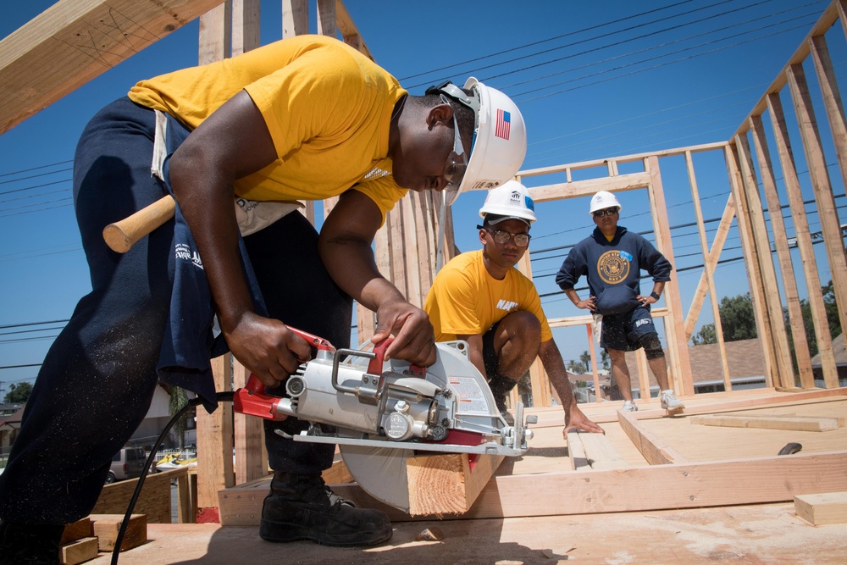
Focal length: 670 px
range the cut wood block at (x=447, y=482) to the circular saw at (x=391, y=412): 0.18 m.
the white hard hat at (x=488, y=137) camera depth: 1.61 m.
depth reading for the brown work boot at (x=318, y=515): 1.50 m.
the circular saw camera depth: 1.26 m.
measured depth of the spot at pixel (x=195, y=152): 1.22 m.
nearer of the cut wood block at (x=447, y=482) and the spot at pixel (x=103, y=15): The spot at pixel (x=103, y=15).
